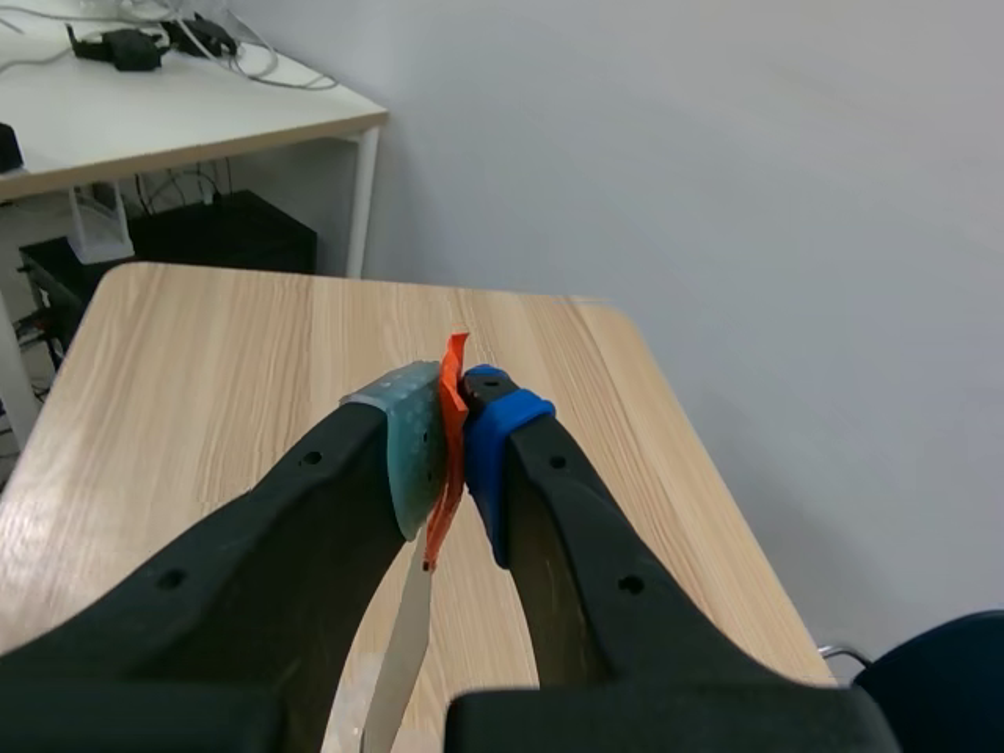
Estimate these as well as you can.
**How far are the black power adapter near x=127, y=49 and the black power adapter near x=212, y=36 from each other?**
17.5 cm

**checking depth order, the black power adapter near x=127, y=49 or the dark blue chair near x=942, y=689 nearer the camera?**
the dark blue chair

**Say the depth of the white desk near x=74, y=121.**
78.7 cm

